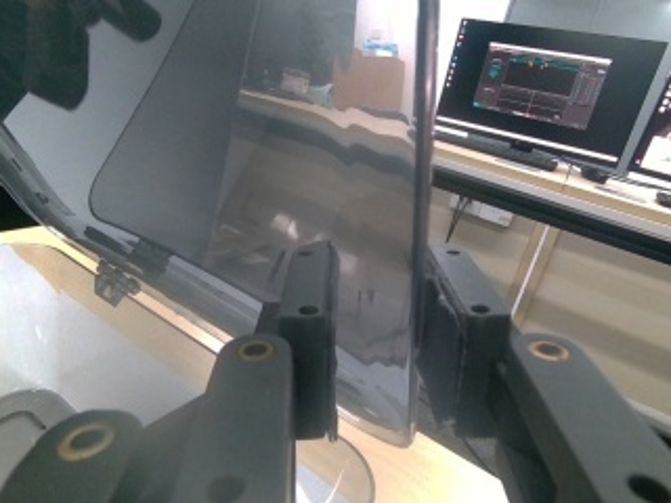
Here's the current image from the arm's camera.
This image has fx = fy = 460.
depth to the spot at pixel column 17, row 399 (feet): 1
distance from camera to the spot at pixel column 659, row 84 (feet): 4
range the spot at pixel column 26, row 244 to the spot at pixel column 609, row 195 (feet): 4
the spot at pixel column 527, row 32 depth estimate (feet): 5
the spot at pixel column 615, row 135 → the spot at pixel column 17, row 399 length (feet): 5
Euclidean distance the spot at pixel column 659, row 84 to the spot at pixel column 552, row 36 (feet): 1
